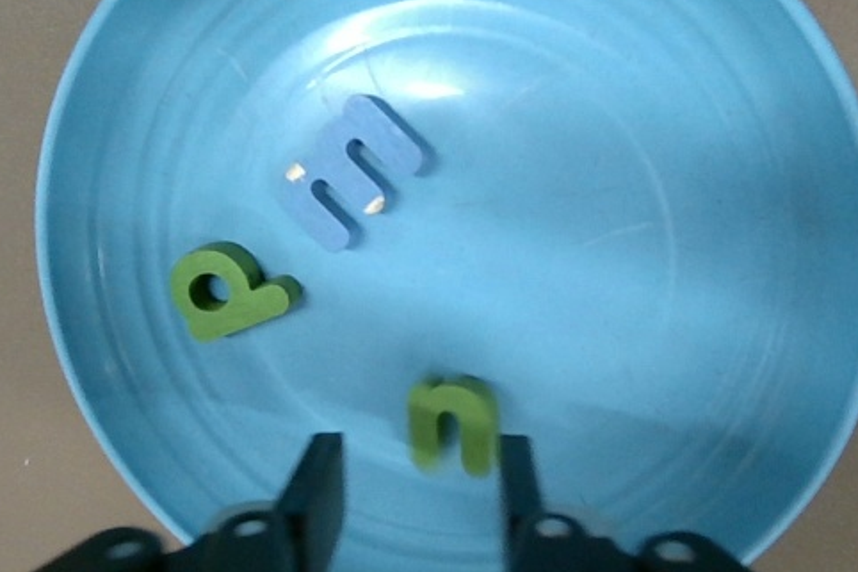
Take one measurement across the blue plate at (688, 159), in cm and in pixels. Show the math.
Physical size ≈ 19.6 cm
Opposite edges: (60, 362), (855, 93)
Apparent size = √((855 - 60)² + (362 - 93)²) = 839 px
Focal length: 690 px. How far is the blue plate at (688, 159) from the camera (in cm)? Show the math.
Depth = focal length · physical size / apparent size = 690 · 19.6 / 839 = 16.1 cm
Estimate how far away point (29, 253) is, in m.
0.203
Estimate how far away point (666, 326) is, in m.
0.176
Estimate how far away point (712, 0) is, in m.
0.146
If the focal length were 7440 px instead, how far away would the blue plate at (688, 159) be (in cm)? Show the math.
Depth = focal length · physical size / apparent size = 7440 · 19.6 / 839 = 173.8 cm
